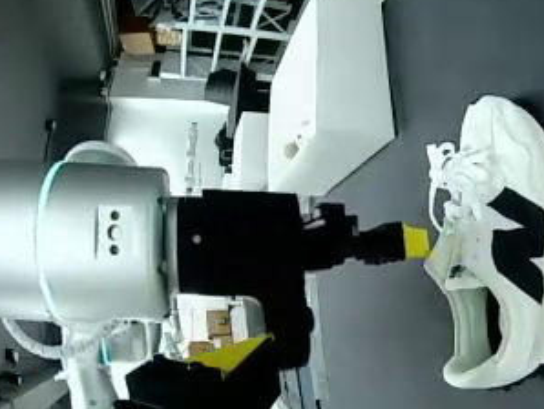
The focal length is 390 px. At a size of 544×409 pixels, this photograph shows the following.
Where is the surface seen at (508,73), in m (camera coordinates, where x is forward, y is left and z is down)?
(0.351, -0.254, -0.152)

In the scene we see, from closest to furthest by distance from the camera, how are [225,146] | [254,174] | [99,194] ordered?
[99,194] < [254,174] < [225,146]

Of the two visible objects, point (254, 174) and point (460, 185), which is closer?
point (460, 185)

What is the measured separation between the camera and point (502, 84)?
1.182ft

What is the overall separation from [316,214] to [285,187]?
2.047 feet

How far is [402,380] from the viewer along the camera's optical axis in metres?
0.573

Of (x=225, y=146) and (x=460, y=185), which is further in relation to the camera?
(x=225, y=146)

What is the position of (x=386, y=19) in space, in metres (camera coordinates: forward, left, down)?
(0.658, -0.197, -0.360)

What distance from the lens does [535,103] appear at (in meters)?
0.312

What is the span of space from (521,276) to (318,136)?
0.394m

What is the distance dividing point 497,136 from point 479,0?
0.231 m

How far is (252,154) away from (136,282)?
5.140 ft

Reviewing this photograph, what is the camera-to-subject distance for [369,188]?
698 mm

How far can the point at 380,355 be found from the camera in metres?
0.653

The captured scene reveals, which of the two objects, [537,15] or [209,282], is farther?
[537,15]

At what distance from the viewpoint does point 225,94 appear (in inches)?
177.12

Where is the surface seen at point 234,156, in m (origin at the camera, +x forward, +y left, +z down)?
(1.983, 0.201, -0.244)

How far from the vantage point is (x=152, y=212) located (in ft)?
0.682

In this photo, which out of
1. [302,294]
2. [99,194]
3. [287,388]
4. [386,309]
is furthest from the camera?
[287,388]

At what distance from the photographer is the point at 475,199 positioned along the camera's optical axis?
29.5 centimetres

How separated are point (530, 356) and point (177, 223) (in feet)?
0.995

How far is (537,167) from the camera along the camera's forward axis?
0.279 metres

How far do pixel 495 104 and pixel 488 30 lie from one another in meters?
0.143
